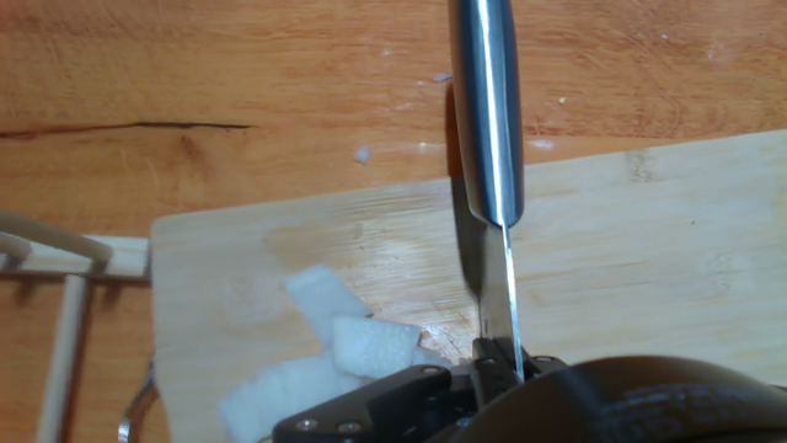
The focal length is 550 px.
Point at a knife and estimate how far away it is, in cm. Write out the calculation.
Position in the image: (482, 19)
Opposite edges: (467, 191), (523, 188)
Size in the image = √((523 − 467)² + (191 − 188)²) = 56 px
True size ≈ 1.8 cm
Depth = focal length × true size / size in the image = 550 × 1.8 / 56 = 17.7 cm
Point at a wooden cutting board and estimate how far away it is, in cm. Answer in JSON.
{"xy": [652, 233], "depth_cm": 25.6}
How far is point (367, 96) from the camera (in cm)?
30.6
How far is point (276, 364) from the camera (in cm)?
24.7
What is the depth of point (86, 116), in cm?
31.5
